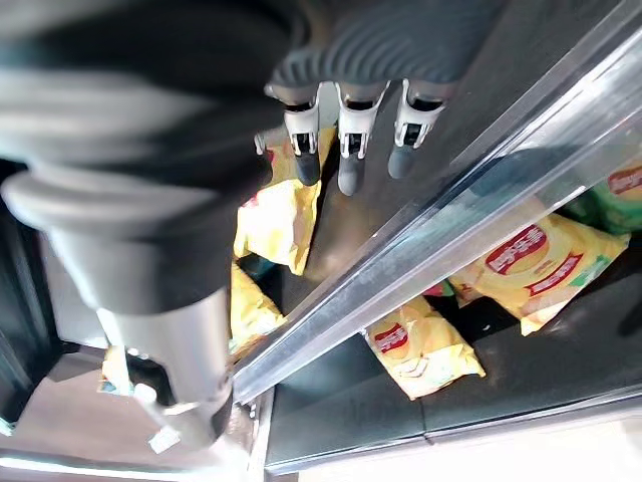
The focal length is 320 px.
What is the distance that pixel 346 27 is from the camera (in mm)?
61

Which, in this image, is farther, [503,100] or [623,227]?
[623,227]

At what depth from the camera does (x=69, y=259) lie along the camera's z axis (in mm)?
68

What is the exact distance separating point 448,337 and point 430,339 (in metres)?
0.030

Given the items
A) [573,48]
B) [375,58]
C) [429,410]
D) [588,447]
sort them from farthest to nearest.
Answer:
[429,410]
[588,447]
[573,48]
[375,58]

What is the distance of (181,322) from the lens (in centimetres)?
8.2

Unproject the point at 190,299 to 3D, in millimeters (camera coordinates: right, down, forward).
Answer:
(-29, 11, 79)

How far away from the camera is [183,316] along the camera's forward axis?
81 millimetres

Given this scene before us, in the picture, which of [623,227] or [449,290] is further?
[449,290]

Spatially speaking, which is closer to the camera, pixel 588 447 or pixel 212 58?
pixel 212 58

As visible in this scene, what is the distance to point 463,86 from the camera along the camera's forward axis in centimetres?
20.1

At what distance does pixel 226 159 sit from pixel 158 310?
0.041 meters

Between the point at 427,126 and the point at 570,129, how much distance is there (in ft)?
0.220

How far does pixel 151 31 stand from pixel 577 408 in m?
0.576

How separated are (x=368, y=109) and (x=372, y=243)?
11.2 centimetres

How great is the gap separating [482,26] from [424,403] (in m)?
0.631

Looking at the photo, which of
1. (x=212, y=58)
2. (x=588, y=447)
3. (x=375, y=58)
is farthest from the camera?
(x=588, y=447)

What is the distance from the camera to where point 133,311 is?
0.251ft

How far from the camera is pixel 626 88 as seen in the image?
0.414 ft

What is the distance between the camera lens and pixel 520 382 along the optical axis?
0.473 m

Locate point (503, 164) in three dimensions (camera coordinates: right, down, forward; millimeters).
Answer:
(101, -47, 162)

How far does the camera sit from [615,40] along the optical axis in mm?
121

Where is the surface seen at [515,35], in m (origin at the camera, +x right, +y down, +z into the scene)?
(0.112, -0.118, 0.169)
